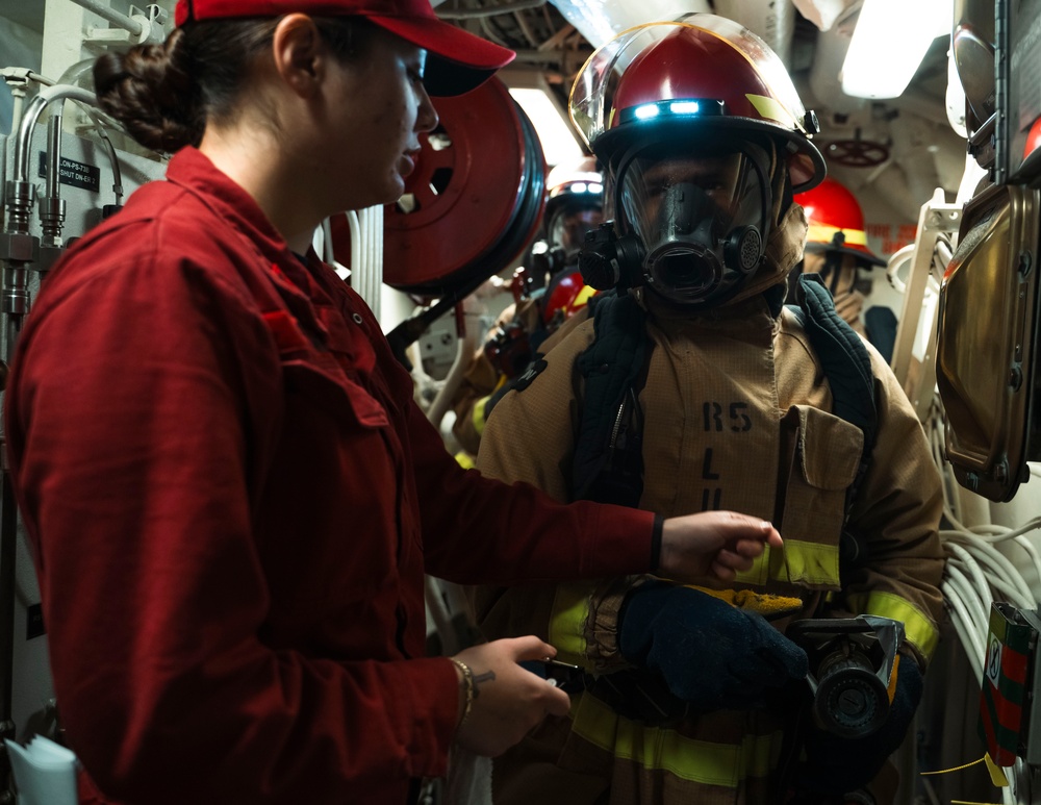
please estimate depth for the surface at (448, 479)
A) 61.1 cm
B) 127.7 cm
B)
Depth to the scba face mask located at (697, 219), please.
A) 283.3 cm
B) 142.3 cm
B)
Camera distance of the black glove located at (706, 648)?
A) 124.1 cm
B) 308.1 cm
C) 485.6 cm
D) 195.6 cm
A)
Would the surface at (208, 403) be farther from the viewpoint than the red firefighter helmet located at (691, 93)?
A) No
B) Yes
A)
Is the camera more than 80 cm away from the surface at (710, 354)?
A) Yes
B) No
A)
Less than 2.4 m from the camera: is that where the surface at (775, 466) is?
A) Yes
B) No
A)
